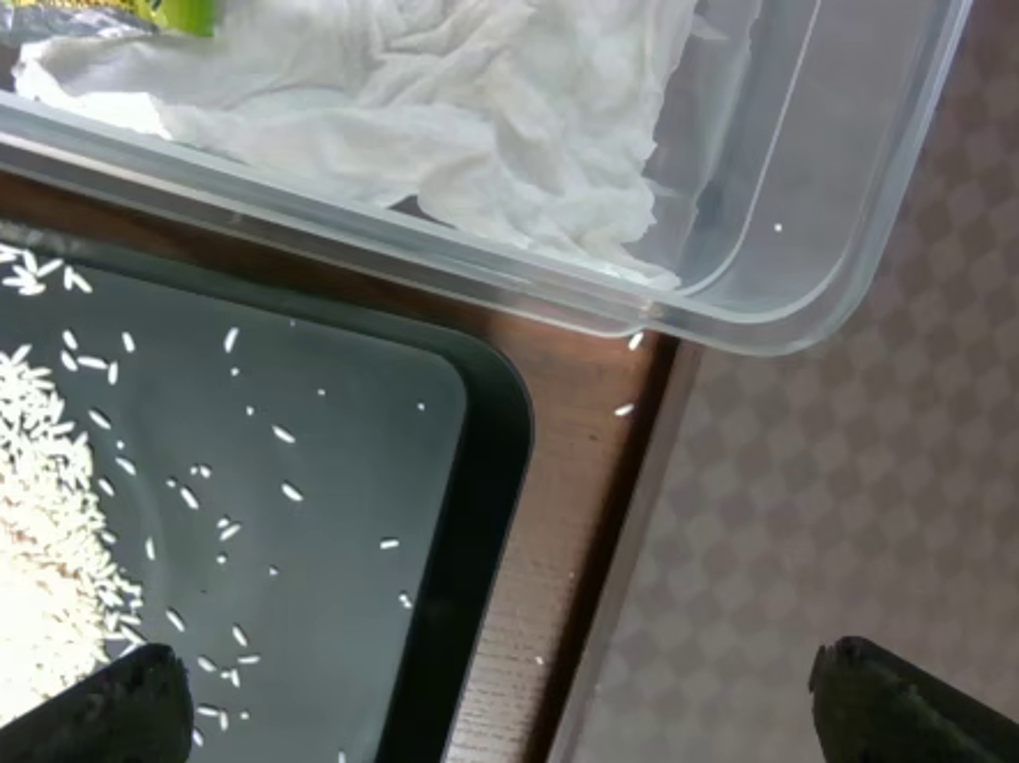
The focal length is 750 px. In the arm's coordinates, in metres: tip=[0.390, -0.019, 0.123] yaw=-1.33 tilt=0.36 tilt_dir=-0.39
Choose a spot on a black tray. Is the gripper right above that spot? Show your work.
Black tray: at (395, 399)
Spot straight below the gripper: (397, 459)
Error right in the image ≈ -0.001 m
Error up in the image ≈ 0.018 m
Image right, in the arm's axes = (cos(yaw), sin(yaw)) = (cos(-1.33), sin(-1.33)) = (0.238, -0.971)
Image up, in the arm's axes = (-sin(yaw), cos(yaw)) = (0.971, 0.238)
Move = error right × image right + error up × image up = -0.001 × (0.238, -0.971) + 0.018 × (0.971, 0.238) = (0.017, 0.005) m
Target = tip + move = (0.390, -0.019) + (0.017, 0.005) = (0.407, -0.014) m
Length of the move = √(0.017² + 0.005²) = 0.018 m
Lined up (within 0.02 m)? 0.018 < 0.02, so yes
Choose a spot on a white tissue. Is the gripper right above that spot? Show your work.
White tissue: at (473, 104)
Spot straight below the gripper: (397, 459)
Error right in the image ≈ 0.019 m
Error up in the image ≈ 0.096 m
Image right, in the arm's axes = (cos(yaw), sin(yaw)) = (cos(-1.33), sin(-1.33)) = (0.238, -0.971)
Image up, in the arm's axes = (-sin(yaw), cos(yaw)) = (0.971, 0.238)
Move = error right × image right + error up × image up = 0.019 × (0.238, -0.971) + 0.096 × (0.971, 0.238) = (0.098, 0.004) m
Target = tip + move = (0.390, -0.019) + (0.098, 0.004) = (0.488, -0.015) m
Length of the move = √(0.098² + 0.004²) = 0.098 m
Lined up (within 0.02 m)? 0.098 ≥ 0.02, so no
